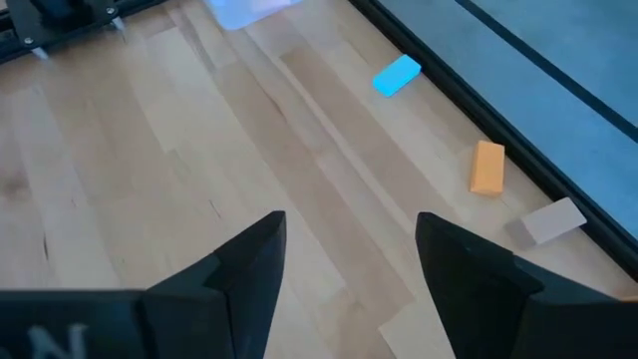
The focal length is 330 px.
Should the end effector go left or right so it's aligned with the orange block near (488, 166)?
Easy: right.
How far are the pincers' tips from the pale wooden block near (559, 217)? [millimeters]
About 311 millimeters straight-line.
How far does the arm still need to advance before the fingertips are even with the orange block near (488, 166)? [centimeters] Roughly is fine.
It's 25 centimeters.
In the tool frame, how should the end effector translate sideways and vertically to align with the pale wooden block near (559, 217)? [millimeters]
Shift 228 millimeters right and 92 millimeters down.
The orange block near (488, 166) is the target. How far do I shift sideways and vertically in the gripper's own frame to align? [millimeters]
Shift 178 millimeters right and 57 millimeters down.
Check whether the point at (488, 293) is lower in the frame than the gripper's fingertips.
Yes.
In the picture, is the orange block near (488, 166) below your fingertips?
No.
